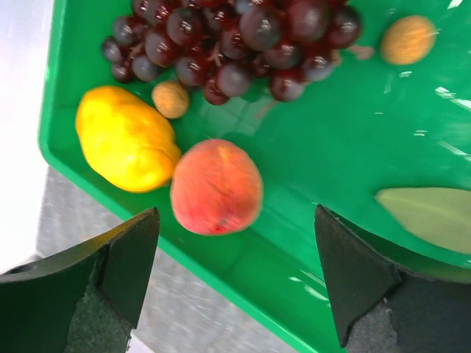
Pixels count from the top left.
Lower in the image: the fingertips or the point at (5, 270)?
The point at (5, 270).
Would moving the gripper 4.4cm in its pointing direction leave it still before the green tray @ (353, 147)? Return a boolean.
True
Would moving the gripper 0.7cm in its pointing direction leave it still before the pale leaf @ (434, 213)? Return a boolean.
True
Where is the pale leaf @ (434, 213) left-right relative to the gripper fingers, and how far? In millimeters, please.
127mm right.
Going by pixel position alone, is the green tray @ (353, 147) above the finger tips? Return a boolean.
True.
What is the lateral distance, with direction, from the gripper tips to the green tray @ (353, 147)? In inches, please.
3.1in right.
